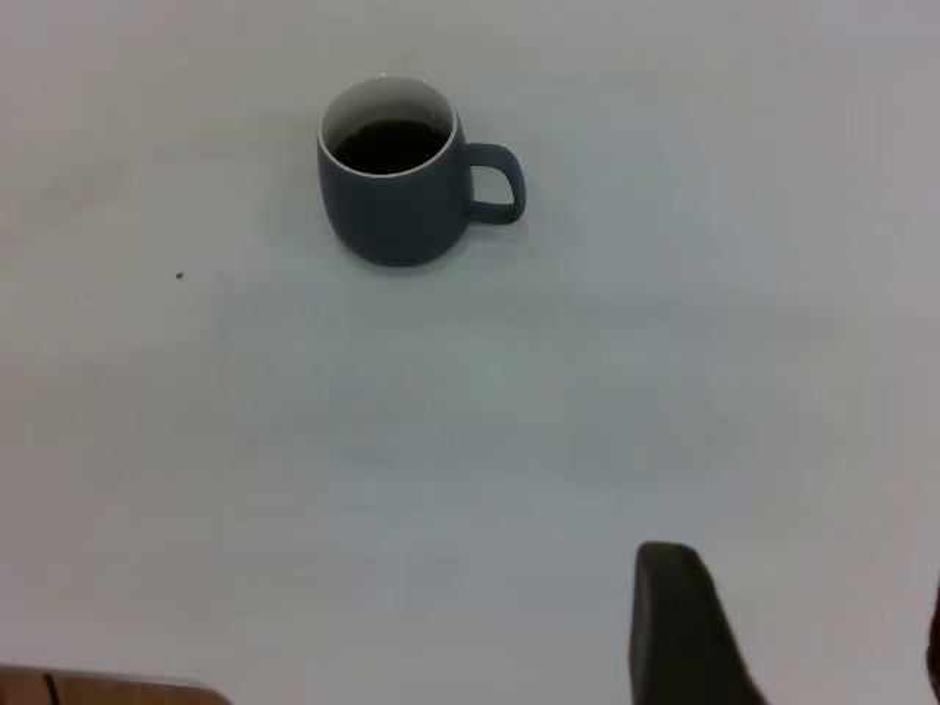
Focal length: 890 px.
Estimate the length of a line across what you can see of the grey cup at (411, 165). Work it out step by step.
Real size ≈ 10.6 cm
Endpoints: (371, 80), (450, 247)
Size in the image = √((450 − 371)² + (247 − 80)²) = 185 px
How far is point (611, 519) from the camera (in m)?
0.44
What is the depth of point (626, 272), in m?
0.51
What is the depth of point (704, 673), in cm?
8.8
